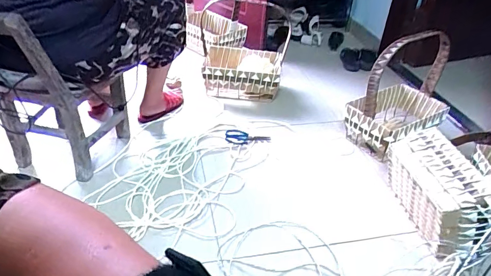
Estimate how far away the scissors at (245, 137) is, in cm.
147.7
